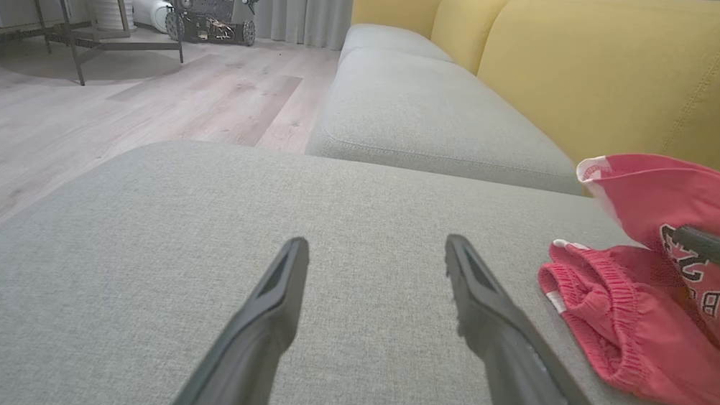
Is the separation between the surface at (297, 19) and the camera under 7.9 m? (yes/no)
yes

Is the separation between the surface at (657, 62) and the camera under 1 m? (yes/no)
yes

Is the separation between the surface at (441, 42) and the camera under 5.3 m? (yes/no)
yes

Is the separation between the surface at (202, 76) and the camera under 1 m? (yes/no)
no

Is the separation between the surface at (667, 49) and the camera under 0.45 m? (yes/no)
no

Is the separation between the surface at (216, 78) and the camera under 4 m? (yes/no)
yes

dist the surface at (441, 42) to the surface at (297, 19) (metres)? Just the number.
1.77

